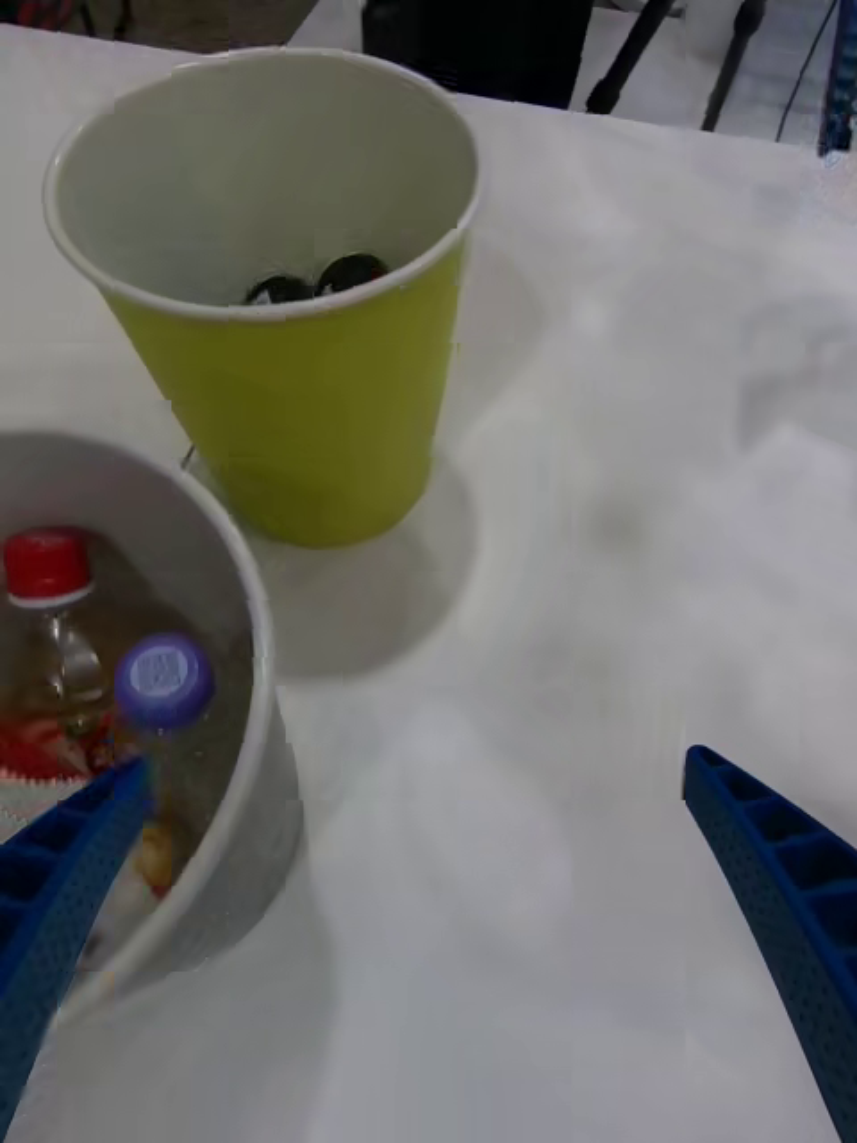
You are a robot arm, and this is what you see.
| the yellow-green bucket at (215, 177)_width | 190 mm |
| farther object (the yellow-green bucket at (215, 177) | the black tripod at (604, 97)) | the black tripod |
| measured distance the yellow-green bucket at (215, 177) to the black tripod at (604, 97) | 1169 mm |
